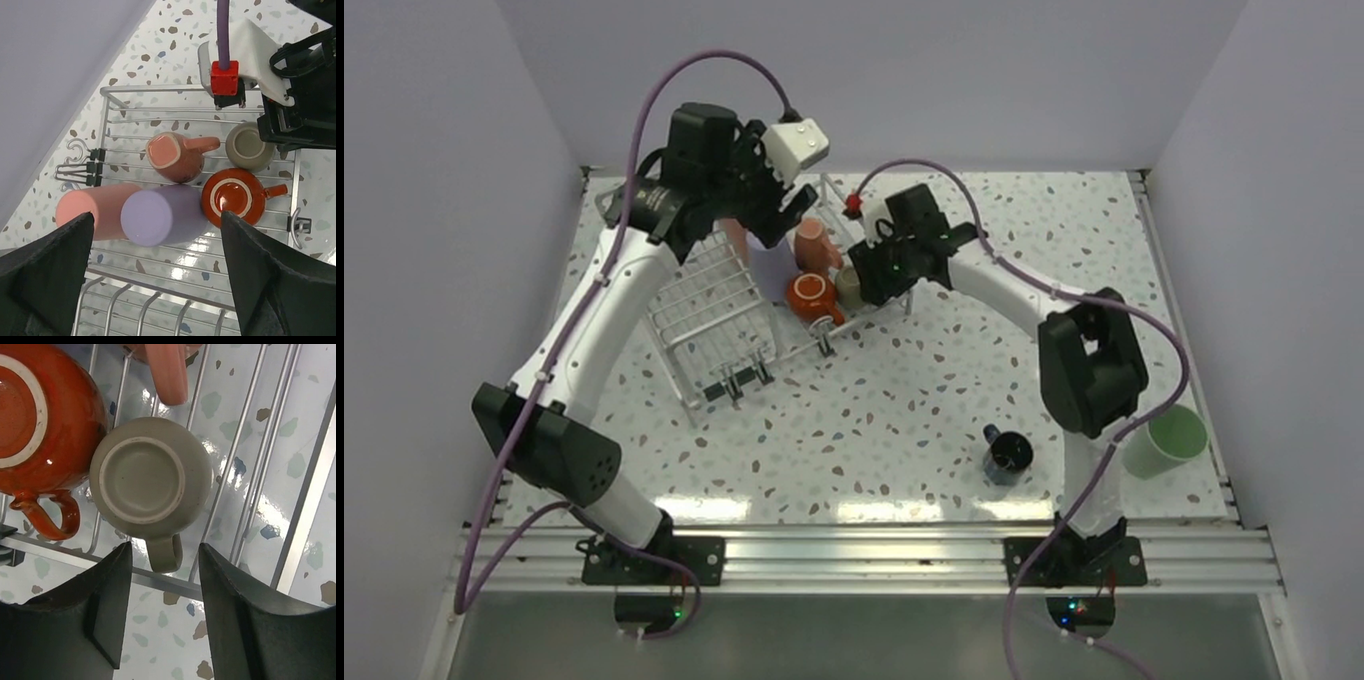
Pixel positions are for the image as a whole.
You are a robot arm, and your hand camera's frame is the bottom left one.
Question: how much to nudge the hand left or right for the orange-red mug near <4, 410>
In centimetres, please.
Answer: 7.2 left

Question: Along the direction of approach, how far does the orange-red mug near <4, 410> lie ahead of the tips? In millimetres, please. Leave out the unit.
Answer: 33

